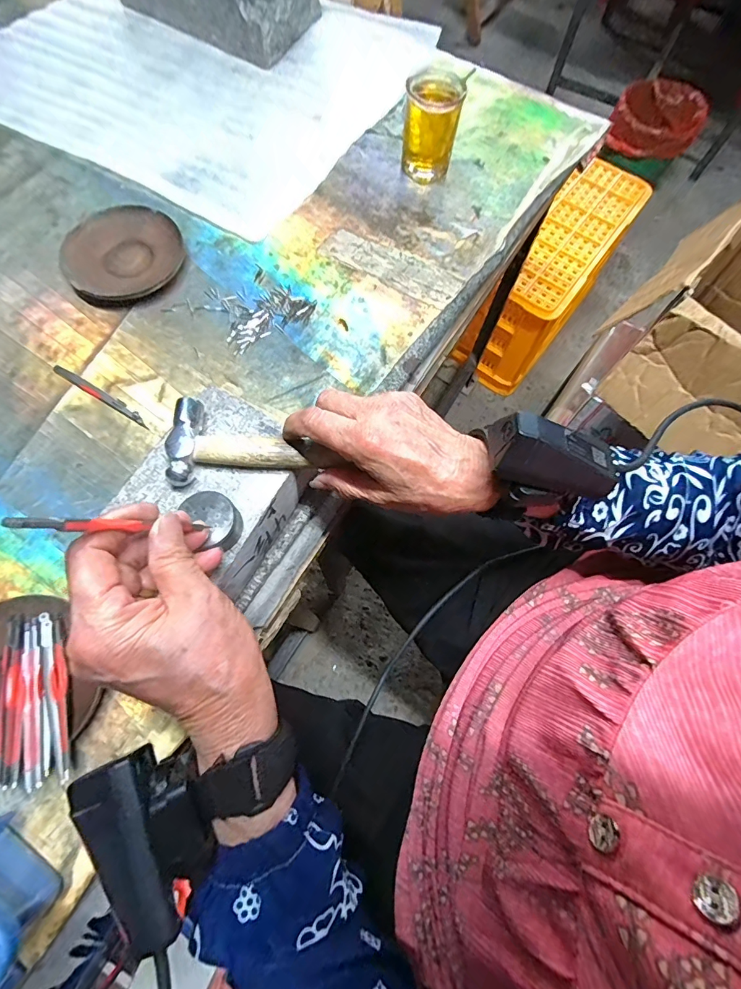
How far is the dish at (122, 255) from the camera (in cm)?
43.0
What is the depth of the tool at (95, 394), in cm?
38.1
